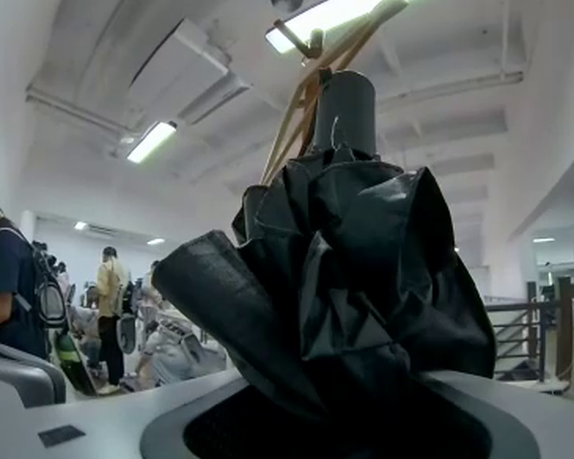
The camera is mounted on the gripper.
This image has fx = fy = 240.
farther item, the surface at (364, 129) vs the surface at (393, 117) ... The surface at (393, 117).
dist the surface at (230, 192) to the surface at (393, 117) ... 3.30 m.
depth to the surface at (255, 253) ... 0.09 m.
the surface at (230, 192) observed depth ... 4.82 m.
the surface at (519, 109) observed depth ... 1.79 m.
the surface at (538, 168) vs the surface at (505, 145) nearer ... The surface at (538, 168).
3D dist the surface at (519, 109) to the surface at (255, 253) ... 3.47 m.
